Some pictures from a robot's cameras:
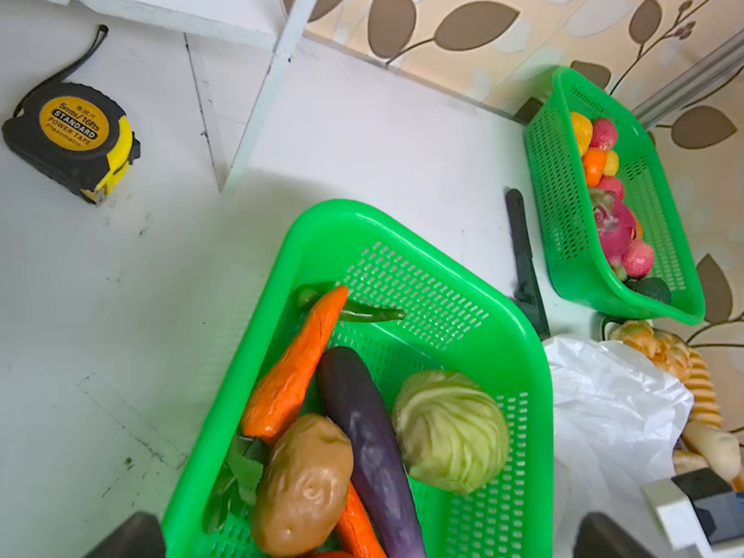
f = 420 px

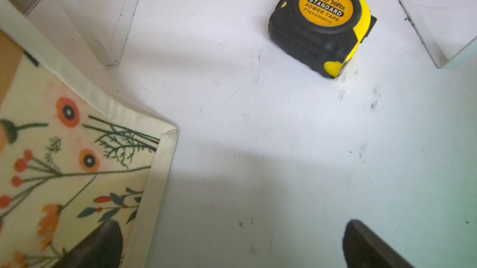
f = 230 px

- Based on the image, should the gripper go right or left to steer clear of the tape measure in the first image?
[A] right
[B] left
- [A]
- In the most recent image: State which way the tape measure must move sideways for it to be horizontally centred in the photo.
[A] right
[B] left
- [B]
